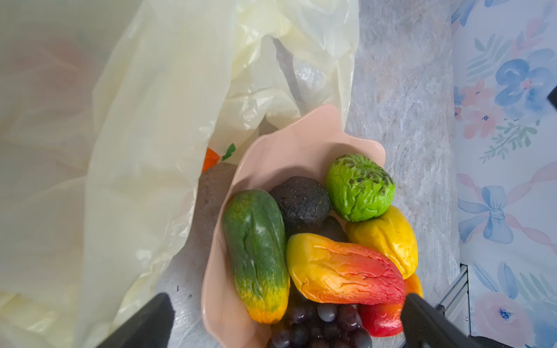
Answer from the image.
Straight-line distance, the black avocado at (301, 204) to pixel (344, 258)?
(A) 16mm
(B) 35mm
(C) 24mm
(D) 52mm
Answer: D
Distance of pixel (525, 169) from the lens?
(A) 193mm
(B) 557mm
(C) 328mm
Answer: B
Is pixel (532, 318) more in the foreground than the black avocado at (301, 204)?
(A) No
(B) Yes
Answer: A
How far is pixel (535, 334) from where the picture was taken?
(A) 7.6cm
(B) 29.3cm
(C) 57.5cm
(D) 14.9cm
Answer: C
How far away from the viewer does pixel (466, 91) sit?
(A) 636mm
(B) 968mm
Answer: A
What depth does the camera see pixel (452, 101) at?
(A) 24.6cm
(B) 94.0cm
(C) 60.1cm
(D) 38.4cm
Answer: C
